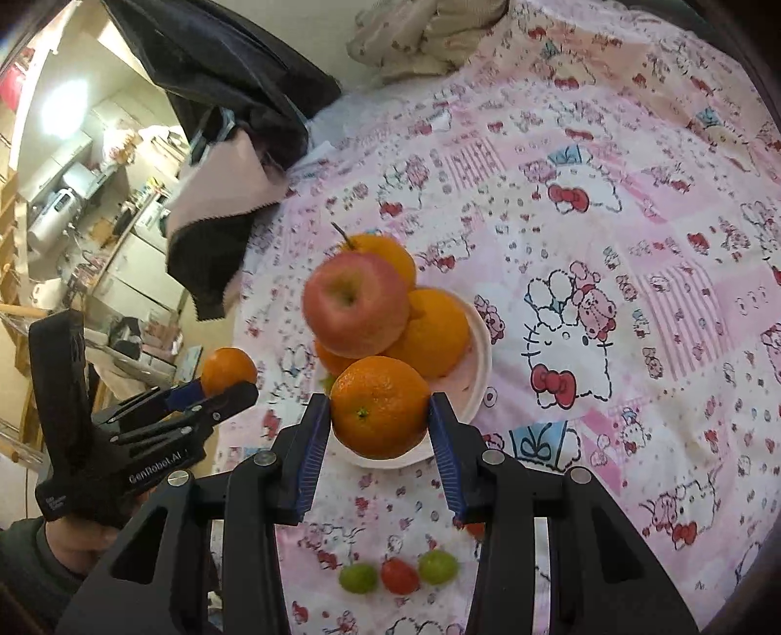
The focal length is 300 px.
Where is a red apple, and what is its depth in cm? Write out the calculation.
Location: (354, 303)
Edges: (327, 260), (386, 348)
Apparent size = √((386 − 327)² + (348 − 260)²) = 106 px
True size ≈ 7.9 cm
Depth = focal length × true size / apparent size = 300 × 7.9 / 106 = 22.4 cm
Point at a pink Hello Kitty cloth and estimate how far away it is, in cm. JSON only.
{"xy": [589, 181], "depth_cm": 26.4}
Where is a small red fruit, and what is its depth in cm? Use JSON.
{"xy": [400, 578], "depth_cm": 18.5}
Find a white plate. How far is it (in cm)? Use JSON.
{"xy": [464, 387], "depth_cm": 26.5}
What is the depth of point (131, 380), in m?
1.13
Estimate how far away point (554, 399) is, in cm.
21.7
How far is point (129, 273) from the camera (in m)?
1.88
